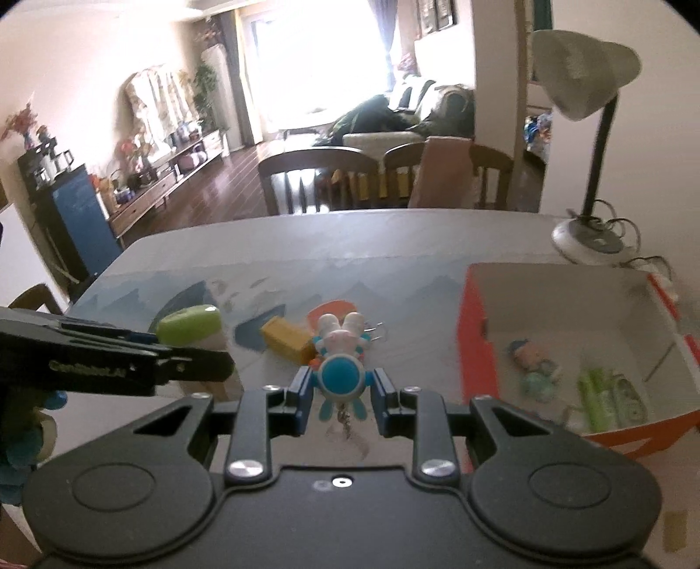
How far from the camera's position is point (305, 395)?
110mm

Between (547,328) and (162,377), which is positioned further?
(547,328)

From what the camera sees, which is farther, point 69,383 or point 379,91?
point 379,91

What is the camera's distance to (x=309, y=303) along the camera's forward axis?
1.598 ft

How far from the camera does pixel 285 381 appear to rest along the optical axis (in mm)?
383

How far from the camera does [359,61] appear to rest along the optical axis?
384.2cm

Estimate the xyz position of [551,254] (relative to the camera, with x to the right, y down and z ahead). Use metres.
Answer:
(0.390, -0.082, 0.518)

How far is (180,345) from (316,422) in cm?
20.9

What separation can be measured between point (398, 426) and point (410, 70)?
502.0 cm

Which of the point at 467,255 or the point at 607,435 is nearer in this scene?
the point at 607,435

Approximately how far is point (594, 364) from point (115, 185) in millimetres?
3547

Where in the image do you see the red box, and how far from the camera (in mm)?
(564, 349), 354 mm

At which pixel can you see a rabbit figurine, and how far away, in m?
(339, 349), 0.146 m

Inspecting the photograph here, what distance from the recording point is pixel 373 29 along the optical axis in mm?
3506

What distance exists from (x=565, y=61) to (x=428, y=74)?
12.088 feet

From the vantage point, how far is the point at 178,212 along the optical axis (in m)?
3.121

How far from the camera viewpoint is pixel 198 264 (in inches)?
24.27

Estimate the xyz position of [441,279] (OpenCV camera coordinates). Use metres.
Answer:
(0.153, -0.029, 0.496)

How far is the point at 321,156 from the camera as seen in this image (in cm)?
105.3
